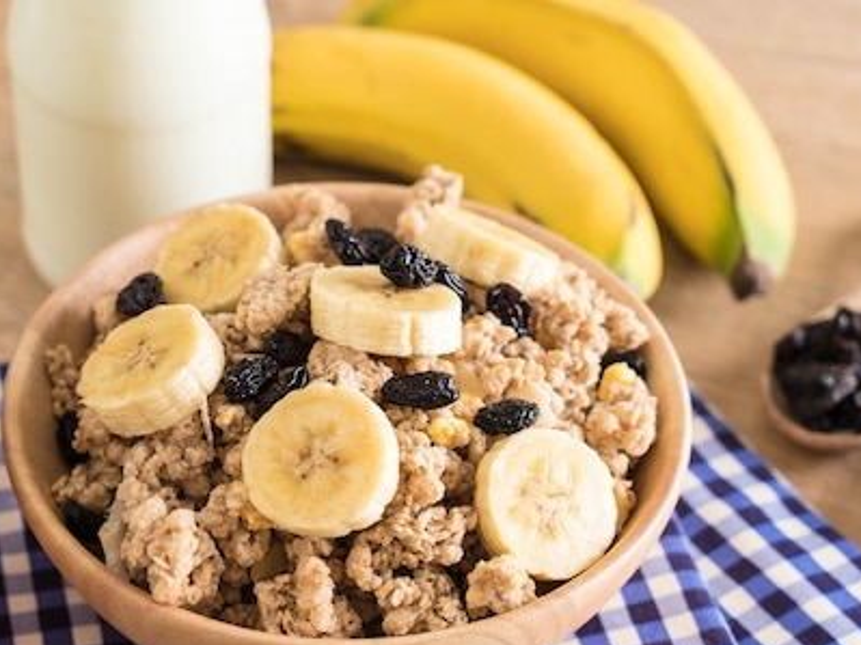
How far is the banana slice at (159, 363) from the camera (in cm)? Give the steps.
Endpoints: (86, 410), (214, 329)
Actual size ≈ 3.3 cm
Size in the image = √((214 − 86)² + (410 − 329)²) = 151 px
Focal length ≈ 2060 px
Distance = focal length × actual size ÷ size in the image = 2060 × 3.3 ÷ 151 = 45.0 cm
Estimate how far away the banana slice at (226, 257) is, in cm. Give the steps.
Endpoints: (156, 261), (282, 260)
Actual size ≈ 2.9 cm
Size in the image = √((282 − 156)² + (261 − 260)²) = 126 px
Distance = focal length × actual size ÷ size in the image = 2060 × 2.9 ÷ 126 = 47.4 cm
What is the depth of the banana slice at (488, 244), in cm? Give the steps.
Endpoints: (426, 218), (556, 283)
Actual size ≈ 3.3 cm
Size in the image = √((556 − 426)² + (283 − 218)²) = 145 px
Distance = focal length × actual size ÷ size in the image = 2060 × 3.3 ÷ 145 = 46.9 cm
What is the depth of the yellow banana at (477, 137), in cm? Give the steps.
Endpoints: (274, 49), (654, 216)
Actual size ≈ 11.9 cm
Size in the image = √((654 − 274)² + (216 − 49)²) = 415 px
Distance = focal length × actual size ÷ size in the image = 2060 × 11.9 ÷ 415 = 59.1 cm
